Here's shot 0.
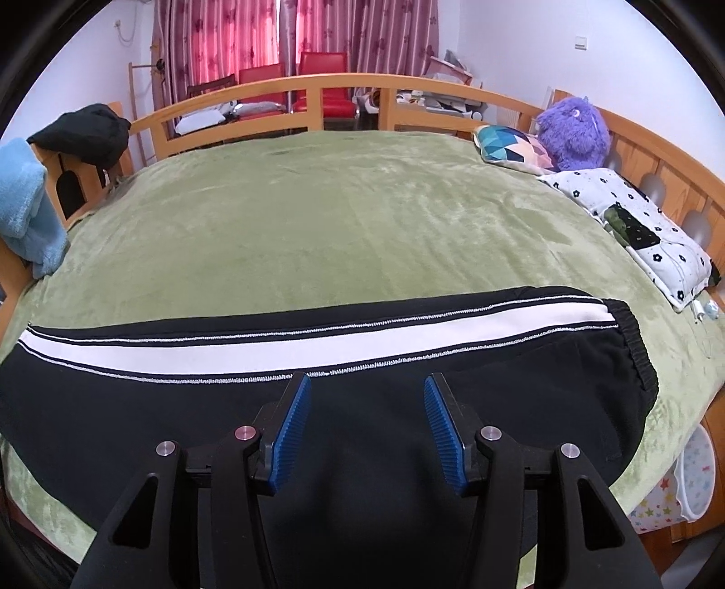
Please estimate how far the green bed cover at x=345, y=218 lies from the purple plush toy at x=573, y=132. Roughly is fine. Approximately 103 centimetres.
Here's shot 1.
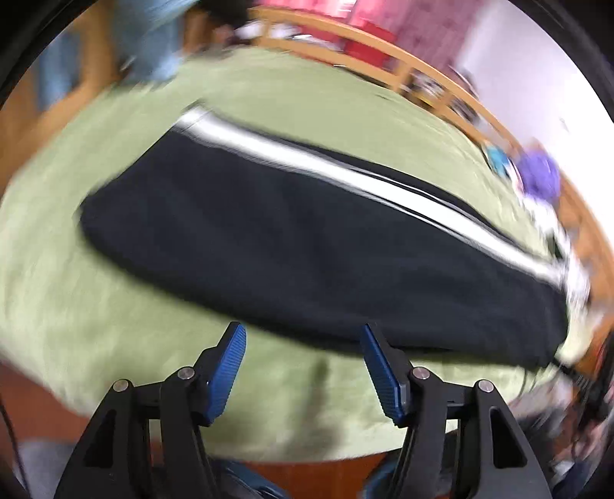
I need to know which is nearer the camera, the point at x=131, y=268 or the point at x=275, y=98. The point at x=131, y=268.
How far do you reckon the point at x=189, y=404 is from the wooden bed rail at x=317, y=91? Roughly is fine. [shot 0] Approximately 103 centimetres.
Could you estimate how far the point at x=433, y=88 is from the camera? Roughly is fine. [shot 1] Approximately 128 centimetres.
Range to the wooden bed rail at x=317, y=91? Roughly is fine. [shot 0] Approximately 77 centimetres.
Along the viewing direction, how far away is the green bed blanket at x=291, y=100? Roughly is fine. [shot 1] Approximately 44 centimetres.
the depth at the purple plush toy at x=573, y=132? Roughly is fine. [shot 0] Approximately 70 centimetres.
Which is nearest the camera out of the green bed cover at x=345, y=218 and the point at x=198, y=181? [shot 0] The green bed cover at x=345, y=218.
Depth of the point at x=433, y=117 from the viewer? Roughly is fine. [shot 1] Approximately 86 centimetres.
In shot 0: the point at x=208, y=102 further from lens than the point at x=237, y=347 Yes.
